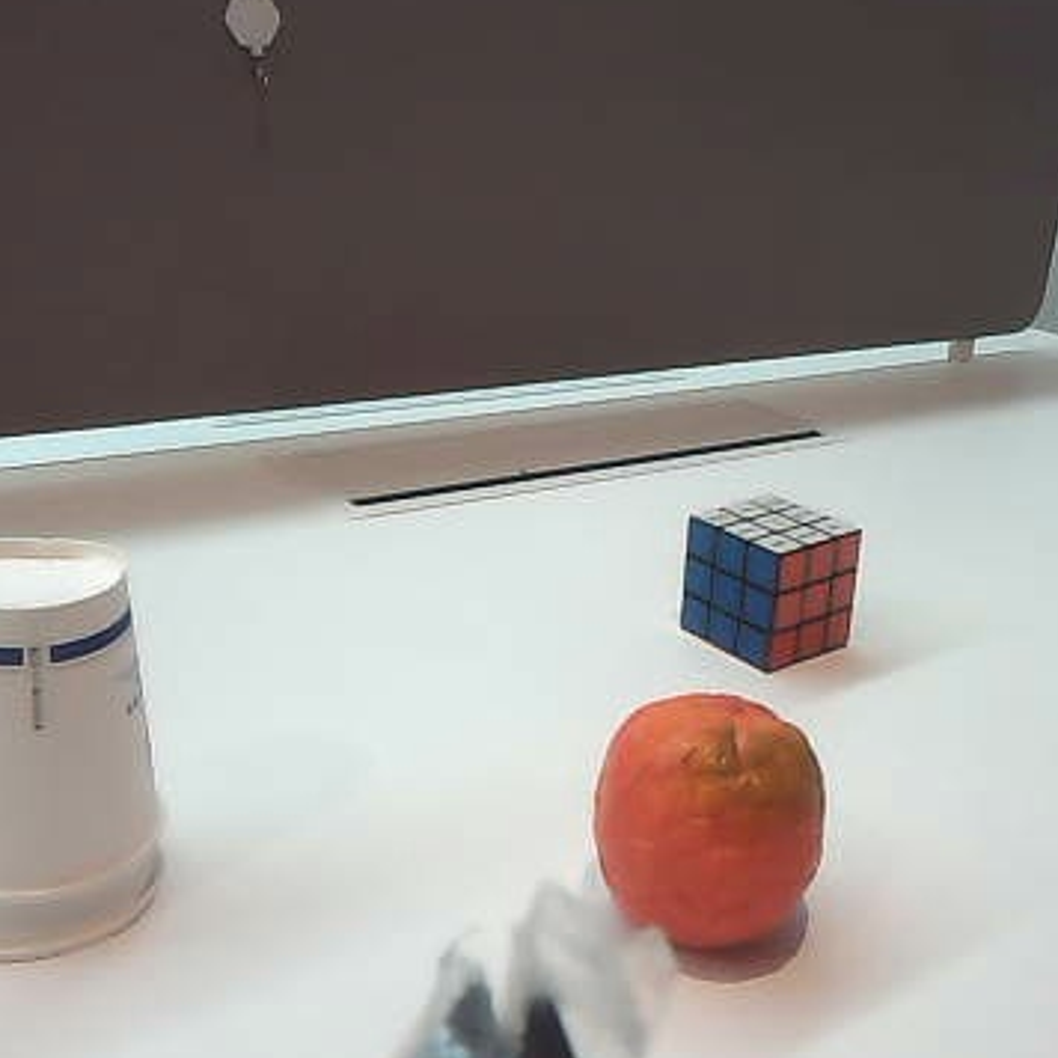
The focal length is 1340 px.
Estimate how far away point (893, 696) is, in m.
0.575
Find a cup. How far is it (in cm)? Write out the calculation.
Position in the image: (34, 815)
Endpoints: (28, 539), (28, 958)
Apparent size = 958 - 539 = 419 px
Physical size ≈ 11.9 cm
Depth = focal length × physical size / apparent size = 1340 × 11.9 / 419 = 38.1 cm
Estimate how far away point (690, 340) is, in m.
1.023
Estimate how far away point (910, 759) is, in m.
0.527
